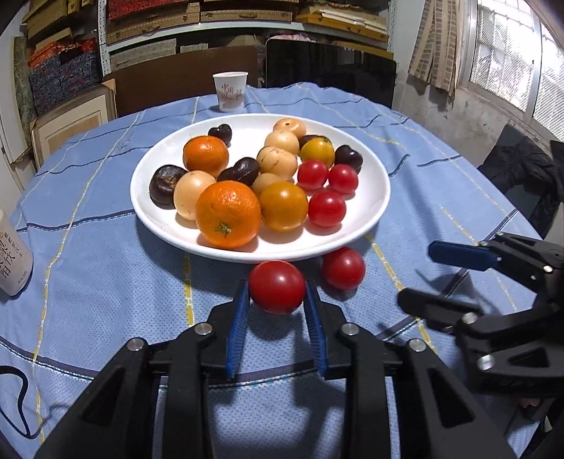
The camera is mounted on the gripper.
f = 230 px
[request] Please tell me the depth of the paper cup near (230,92) as seen from the camera. (in meters) Round it.
[reply] 0.38 m.
[request] what depth is the white plate near (374,217) at
(in meters) Round it.
[reply] 0.16 m.
[request] The red tomato near (277,287) closer than 0.05 m to the lens? Reply YES or NO.
[reply] NO.
[request] How far from the paper cup near (230,92) is the white plate near (374,217)? (in meters) Round it.
[reply] 0.39 m.
[request] Determine the distance from the red tomato near (277,287) to the spot at pixel (364,267). (in meters) Round it.
[reply] 0.07 m.
[request] Going by depth from the camera, is the spot at pixel (302,77) the nearer one relative to the spot at pixel (399,280)? Reply YES or NO.
[reply] NO.
[request] Guess how far the spot at pixel (391,146) is from the lens. (in meters) Round it.
[reply] 0.31 m.
